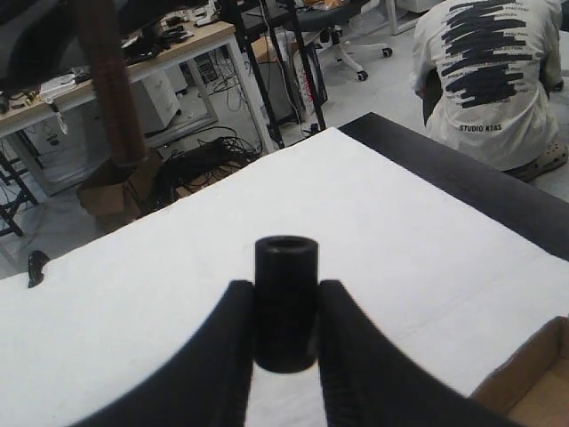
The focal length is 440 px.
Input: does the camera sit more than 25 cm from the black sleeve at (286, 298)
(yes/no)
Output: no
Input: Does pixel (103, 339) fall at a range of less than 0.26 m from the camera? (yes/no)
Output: no
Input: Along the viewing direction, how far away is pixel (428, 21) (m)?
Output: I'd estimate 1.396 m.
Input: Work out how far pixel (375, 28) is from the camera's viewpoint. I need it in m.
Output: I'd estimate 3.443 m.
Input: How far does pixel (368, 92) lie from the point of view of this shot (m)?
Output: Looks like 2.591 m.
